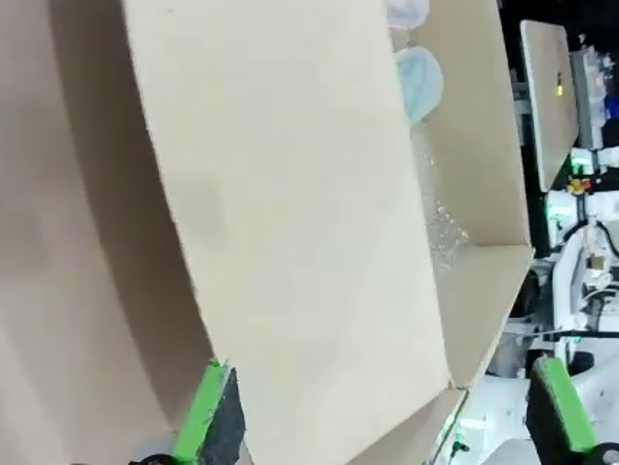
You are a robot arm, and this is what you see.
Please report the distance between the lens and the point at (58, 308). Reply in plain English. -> 0.207 m from the camera.
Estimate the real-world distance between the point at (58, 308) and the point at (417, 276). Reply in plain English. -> Looks like 0.174 m.
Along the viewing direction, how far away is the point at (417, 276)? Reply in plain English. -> Around 0.264 m.
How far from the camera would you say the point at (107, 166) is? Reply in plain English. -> Depth: 0.230 m.
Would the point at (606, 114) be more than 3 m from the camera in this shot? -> Yes
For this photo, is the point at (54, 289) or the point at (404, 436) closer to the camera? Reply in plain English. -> The point at (54, 289) is nearer.
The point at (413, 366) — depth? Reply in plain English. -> It's roughly 0.266 m from the lens.
